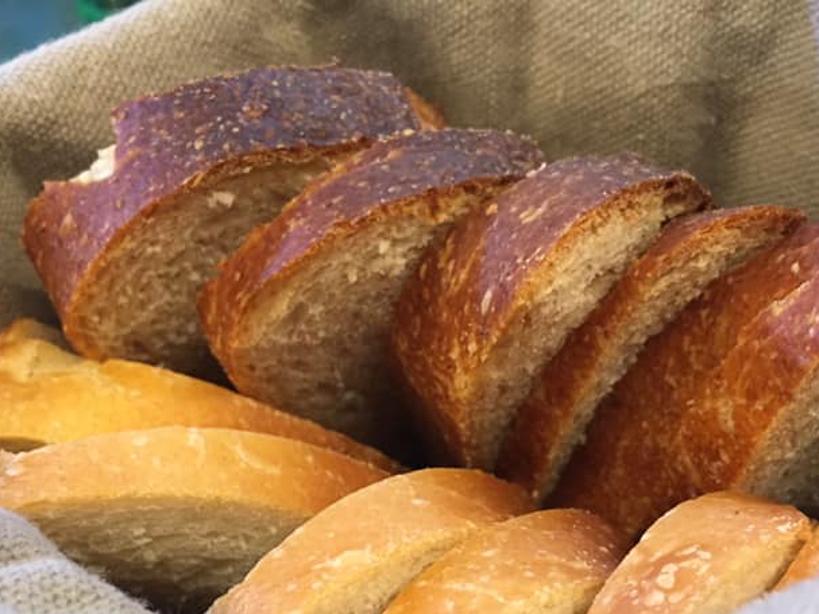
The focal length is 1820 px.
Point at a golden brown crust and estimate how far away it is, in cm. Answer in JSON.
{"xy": [91, 401], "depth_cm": 31.2}
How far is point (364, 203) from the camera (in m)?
0.304
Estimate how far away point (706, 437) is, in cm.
29.7
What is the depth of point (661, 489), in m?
0.307
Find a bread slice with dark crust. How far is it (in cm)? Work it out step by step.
Pixel: (194, 197)
Opposite edges: (57, 307), (381, 72)
Apparent size = √((381 - 57)² + (307 - 72)²) = 400 px
Physical size ≈ 7.0 cm
Distance from the camera = focal length × physical size / apparent size = 1820 × 7.0 / 400 = 31.9 cm
